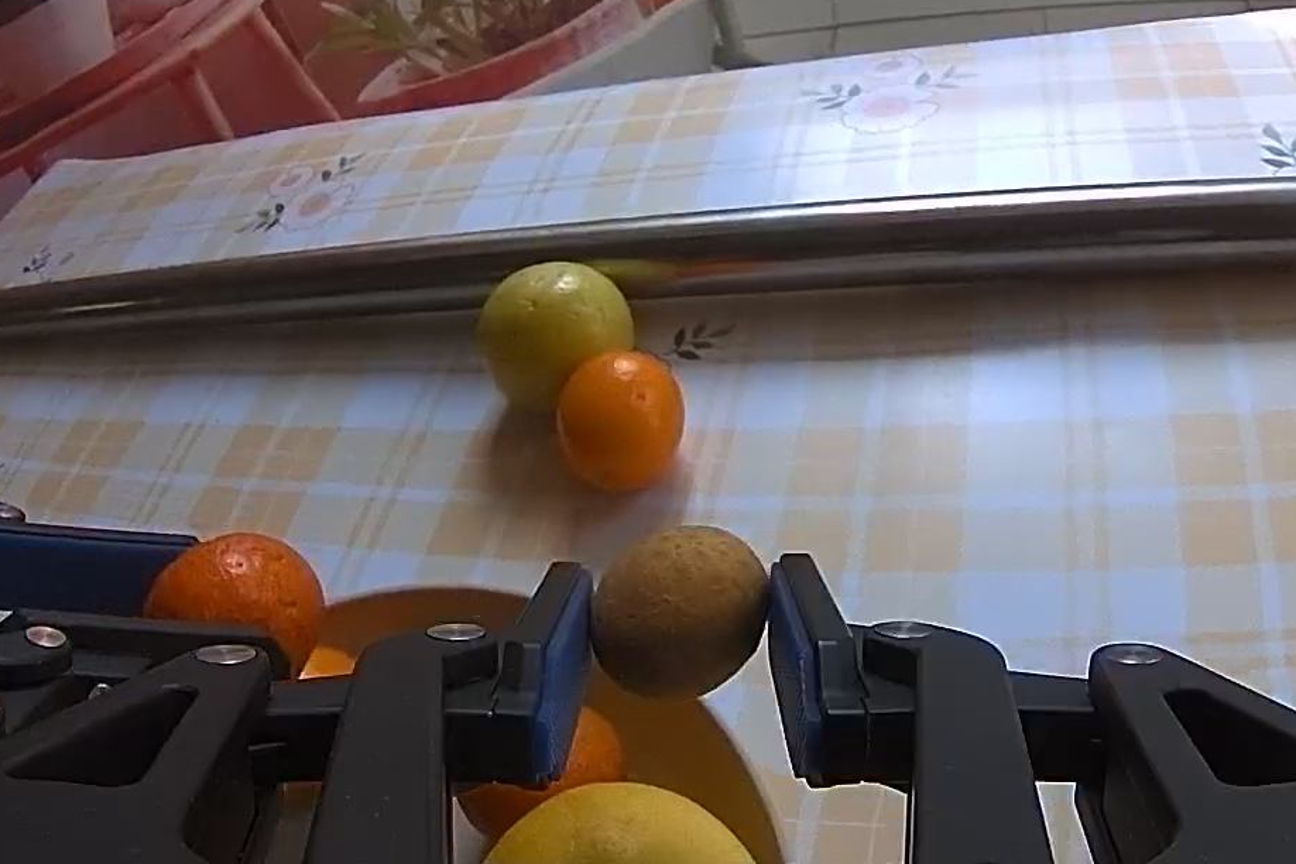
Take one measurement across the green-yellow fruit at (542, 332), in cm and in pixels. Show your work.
Actual span ~ 4.4 cm
Edges: (492, 374), (607, 279)
Span in the image = sqrt((607 - 492)**2 + (374 - 279)**2) = 149 px
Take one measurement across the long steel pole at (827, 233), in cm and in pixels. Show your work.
Actual span ~ 2.6 cm
Edges: (826, 203), (831, 288)
Span in the image = sqrt((831 - 826)**2 + (288 - 203)**2) = 85 px
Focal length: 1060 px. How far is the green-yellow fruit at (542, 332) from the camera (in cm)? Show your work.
Depth = focal length * actual span / span in the image = 1060 * 4.4 / 149 = 31.3 cm
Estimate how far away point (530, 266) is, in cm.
35.0
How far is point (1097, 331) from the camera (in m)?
0.287
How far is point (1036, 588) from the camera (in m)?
0.236
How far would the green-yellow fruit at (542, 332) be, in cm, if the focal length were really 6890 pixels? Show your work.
Depth = focal length * actual span / span in the image = 6890 * 4.4 / 149 = 203.5 cm
